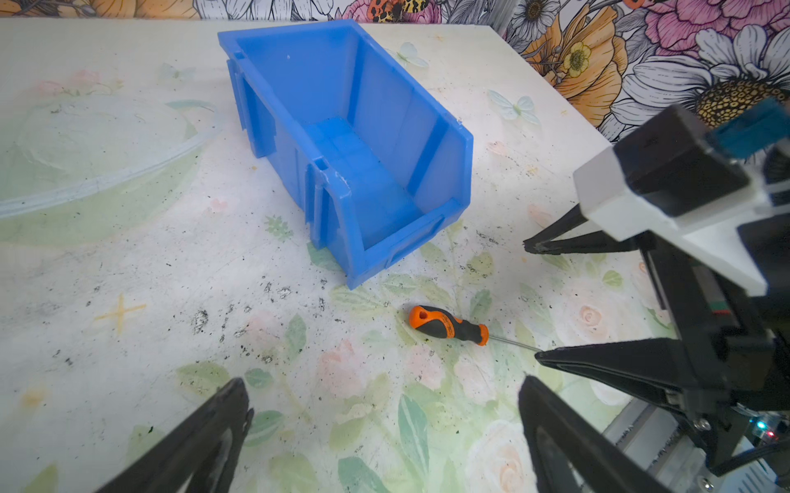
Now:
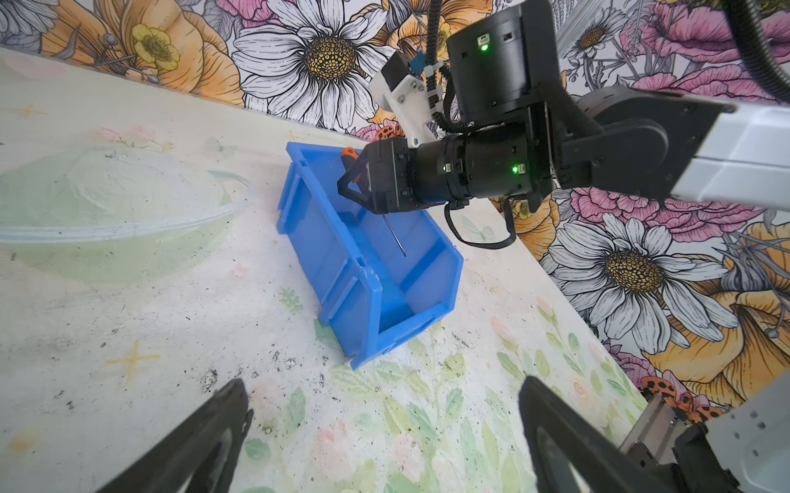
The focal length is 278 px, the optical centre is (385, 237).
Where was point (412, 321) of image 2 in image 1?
[415, 225]
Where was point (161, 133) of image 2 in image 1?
[107, 72]
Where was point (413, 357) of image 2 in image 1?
[428, 265]
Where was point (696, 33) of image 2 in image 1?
out of view
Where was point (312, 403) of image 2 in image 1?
[313, 328]
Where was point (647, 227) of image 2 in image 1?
[771, 33]
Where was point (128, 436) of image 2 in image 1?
[128, 381]
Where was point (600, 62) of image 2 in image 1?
out of view
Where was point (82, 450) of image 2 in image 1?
[88, 398]
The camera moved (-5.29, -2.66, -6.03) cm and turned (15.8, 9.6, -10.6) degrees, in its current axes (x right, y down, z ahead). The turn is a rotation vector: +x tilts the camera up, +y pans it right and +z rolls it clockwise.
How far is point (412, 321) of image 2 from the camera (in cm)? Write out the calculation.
Same point in image 1: (415, 225)
Lens distortion: small
Without the rotation = (415, 225) rotated by (-15.8, -9.6, 10.6) degrees = (363, 304)
Shift in x = 363 - 412 = -49 px
Pixels from centre = 363 - 385 = -22 px
Depth = (focal length * move right - pixels from centre * move ahead) / shift = (278 * (-5.29) - (-22) * (-6.03)) / (-49) = (-1470.62 - 132.66) / (-49) = -1603.28 / (-49) = 32.7 cm
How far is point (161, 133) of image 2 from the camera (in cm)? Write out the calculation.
Same point in image 1: (107, 72)
Lens distortion: small, but non-square pixels can throw off triangulation
Depth ≈ 39.5 cm
